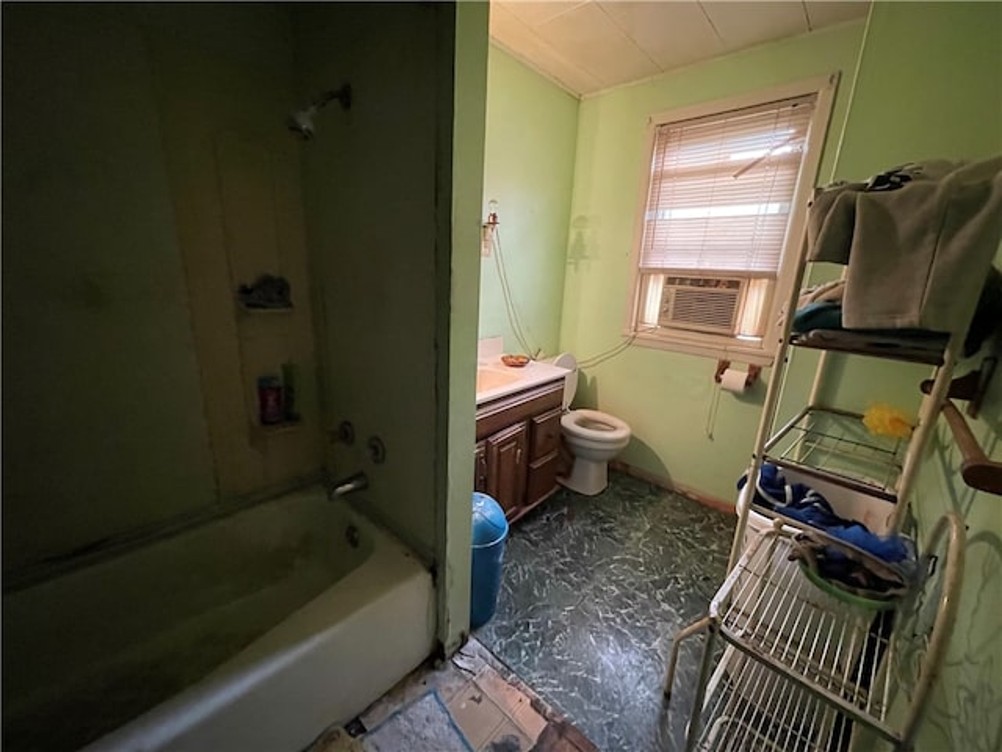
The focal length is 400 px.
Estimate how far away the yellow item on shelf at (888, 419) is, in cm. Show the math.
Edges: (862, 416), (913, 428)
True size ≈ 17.8 cm
Size in pixels = √((913 - 862)² + (428 - 416)²) = 52 px
Distance = focal length × true size / size in pixels = 400 × 17.8 / 52 = 136.9 cm
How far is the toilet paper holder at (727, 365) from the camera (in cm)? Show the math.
Edges: (715, 370), (758, 378)
True size ≈ 23.4 cm
Size in pixels = √((758 - 715)² + (378 - 370)²) = 44 px
Distance = focal length × true size / size in pixels = 400 × 23.4 / 44 = 212.7 cm
